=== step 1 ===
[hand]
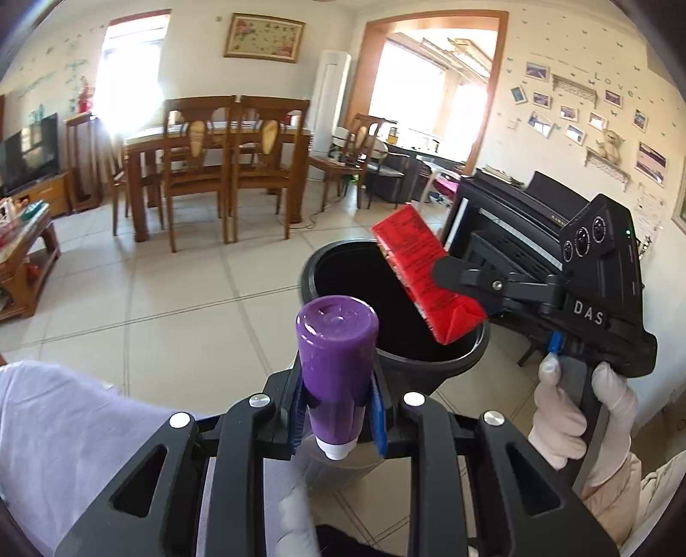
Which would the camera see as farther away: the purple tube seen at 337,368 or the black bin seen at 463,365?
The black bin
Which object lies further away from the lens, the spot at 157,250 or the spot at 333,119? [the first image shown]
The spot at 333,119
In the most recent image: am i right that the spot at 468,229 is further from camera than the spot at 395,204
No
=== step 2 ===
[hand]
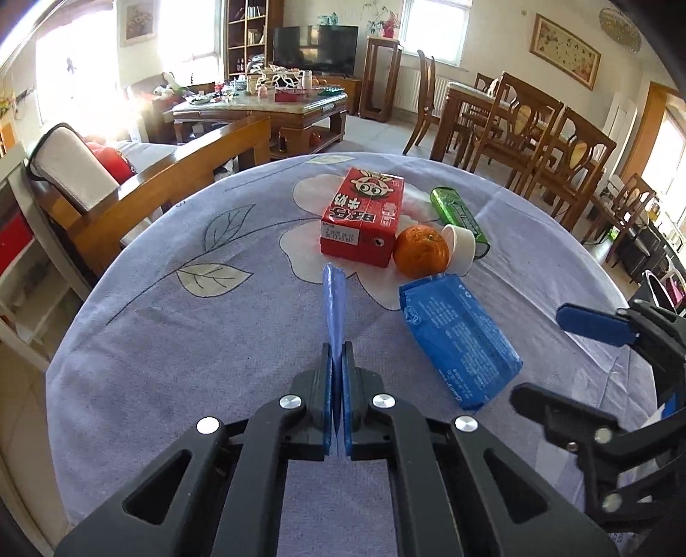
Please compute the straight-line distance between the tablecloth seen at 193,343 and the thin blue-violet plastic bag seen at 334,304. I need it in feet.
0.3 ft
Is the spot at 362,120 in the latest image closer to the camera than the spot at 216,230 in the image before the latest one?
No
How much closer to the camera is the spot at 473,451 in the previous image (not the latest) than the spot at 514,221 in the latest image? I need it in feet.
0.6 ft
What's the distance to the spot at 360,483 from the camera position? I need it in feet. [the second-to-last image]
2.2 ft
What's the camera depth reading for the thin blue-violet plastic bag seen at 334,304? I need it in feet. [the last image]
0.4 ft
